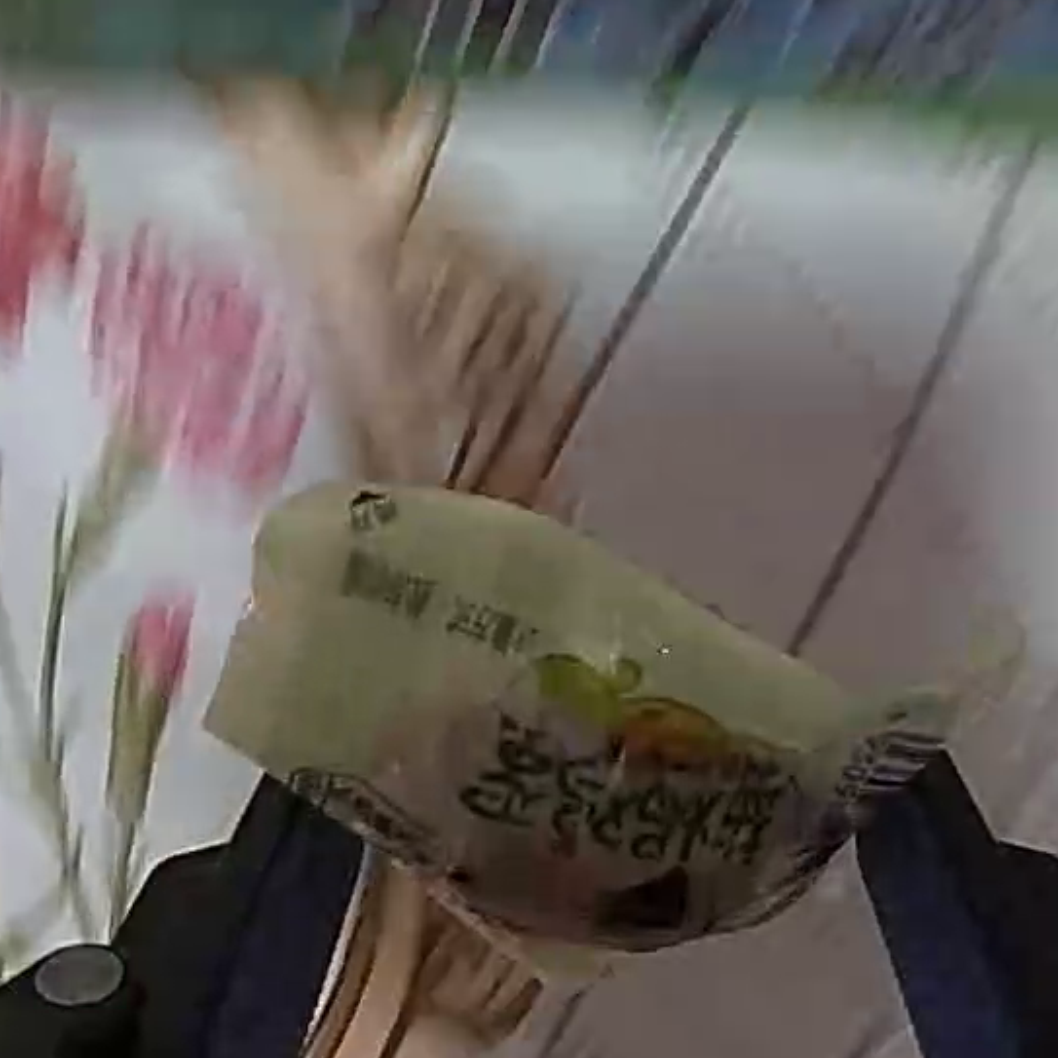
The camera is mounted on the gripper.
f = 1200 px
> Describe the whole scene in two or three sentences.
A pale green, partly see-through packet with dark printed lettering sits between two dark gripper jaws. Behind it is a blurry surface with pink flowers on white, brown areas and dark diagonal lines. A blurred band of green and blue runs along the top.
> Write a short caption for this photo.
A small printed packet sits between the jaws of a gripper above a floral surface.
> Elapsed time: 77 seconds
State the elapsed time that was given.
77 seconds
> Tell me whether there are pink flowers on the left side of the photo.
Yes, pink flowers are visible on the left side.
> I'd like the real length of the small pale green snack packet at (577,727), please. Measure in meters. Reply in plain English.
I'd guess 0.056 m.
